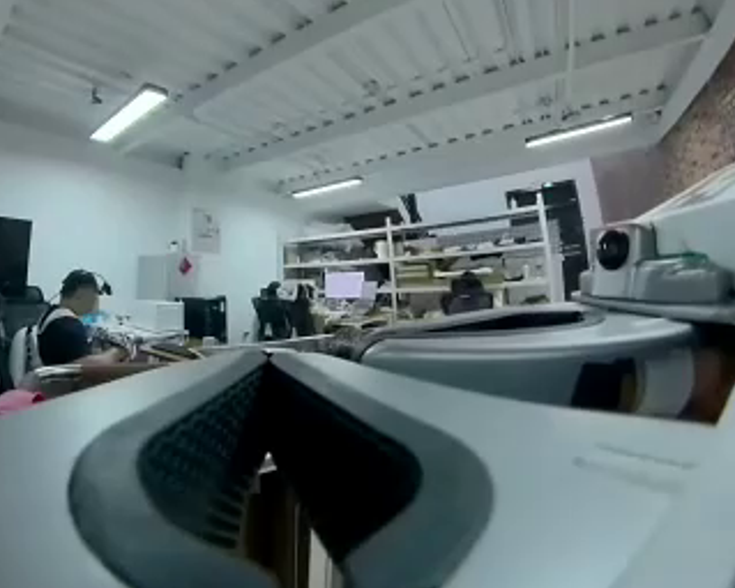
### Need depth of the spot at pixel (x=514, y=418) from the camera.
The camera is 3.2 inches from the spot at pixel (x=514, y=418).

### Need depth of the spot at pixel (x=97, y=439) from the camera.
The camera is 2.2 inches from the spot at pixel (x=97, y=439).

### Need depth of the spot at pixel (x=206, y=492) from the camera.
The camera is 3.3 inches from the spot at pixel (x=206, y=492).

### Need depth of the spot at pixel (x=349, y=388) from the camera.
The camera is 3.7 inches from the spot at pixel (x=349, y=388).

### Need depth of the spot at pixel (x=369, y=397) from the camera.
The camera is 3.5 inches from the spot at pixel (x=369, y=397).

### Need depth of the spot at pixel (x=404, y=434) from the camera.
The camera is 3.0 inches from the spot at pixel (x=404, y=434).

